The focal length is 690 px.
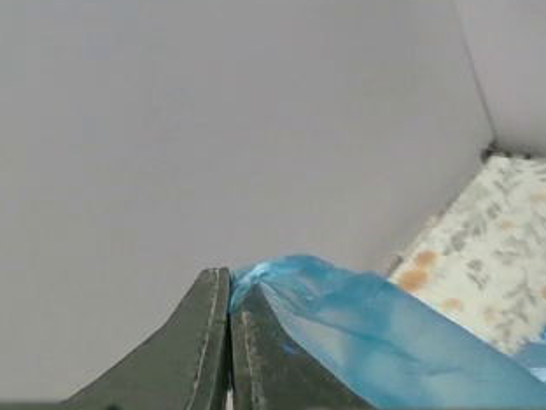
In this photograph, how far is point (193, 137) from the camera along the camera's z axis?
0.673 metres

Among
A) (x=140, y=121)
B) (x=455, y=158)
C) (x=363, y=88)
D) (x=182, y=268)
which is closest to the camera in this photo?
(x=140, y=121)

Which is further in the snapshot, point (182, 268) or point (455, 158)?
point (455, 158)

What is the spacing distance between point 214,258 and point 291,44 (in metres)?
0.242

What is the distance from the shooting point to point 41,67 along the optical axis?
1.838 ft

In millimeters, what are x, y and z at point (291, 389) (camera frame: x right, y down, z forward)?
(2, 22, 83)

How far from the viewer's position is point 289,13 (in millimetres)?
728

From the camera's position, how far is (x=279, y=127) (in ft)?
2.440

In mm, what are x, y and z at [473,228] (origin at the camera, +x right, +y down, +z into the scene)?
(252, 30, 879)

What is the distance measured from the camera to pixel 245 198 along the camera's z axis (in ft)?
2.389

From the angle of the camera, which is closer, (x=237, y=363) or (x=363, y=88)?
(x=237, y=363)

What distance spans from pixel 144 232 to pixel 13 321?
145 millimetres

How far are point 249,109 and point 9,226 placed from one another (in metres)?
0.273

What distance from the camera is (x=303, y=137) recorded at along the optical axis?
770mm

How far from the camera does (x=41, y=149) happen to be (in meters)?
0.571

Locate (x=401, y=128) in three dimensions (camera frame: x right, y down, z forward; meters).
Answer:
(0.161, -0.096, 0.878)

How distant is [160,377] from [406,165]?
0.836m

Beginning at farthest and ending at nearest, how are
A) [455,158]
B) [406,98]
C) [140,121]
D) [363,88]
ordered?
1. [455,158]
2. [406,98]
3. [363,88]
4. [140,121]

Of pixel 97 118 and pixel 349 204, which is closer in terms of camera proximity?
pixel 97 118

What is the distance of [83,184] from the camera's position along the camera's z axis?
60.2 cm

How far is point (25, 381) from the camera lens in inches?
23.25

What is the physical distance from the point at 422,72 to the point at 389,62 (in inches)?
2.62
